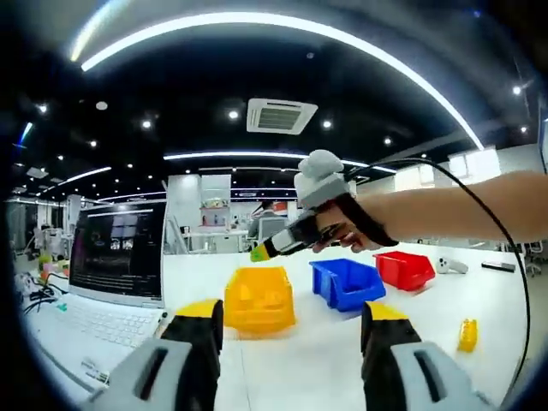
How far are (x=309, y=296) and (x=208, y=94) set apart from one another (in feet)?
8.789

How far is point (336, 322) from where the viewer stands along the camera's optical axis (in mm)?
283

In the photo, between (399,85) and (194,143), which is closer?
(399,85)

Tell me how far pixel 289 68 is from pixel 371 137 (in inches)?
99.61

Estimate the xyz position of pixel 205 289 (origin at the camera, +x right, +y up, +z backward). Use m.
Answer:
(-0.227, -0.194, -0.443)

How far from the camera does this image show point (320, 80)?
1.805 metres

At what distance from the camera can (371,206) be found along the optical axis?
193 mm

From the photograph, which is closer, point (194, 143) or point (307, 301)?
point (307, 301)

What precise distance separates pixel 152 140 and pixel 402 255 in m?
4.156

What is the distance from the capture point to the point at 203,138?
3.090m

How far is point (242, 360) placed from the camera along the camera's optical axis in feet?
0.601

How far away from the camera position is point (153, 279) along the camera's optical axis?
277 millimetres

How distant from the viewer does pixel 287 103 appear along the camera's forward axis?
6.481 ft

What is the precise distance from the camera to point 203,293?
0.415m

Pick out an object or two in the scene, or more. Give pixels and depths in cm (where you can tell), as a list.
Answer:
- yellow block (467, 334)
- white table (317, 360): 18.6 cm
- laptop (116, 258)
- red bin (404, 268): 36.5 cm
- yellow bin (259, 300)
- blue bin (347, 282): 43.9 cm

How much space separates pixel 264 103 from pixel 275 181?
356.7 cm

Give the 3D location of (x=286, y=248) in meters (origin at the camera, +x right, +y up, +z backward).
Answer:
(0.000, -0.038, -0.240)

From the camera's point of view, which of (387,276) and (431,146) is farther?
(431,146)
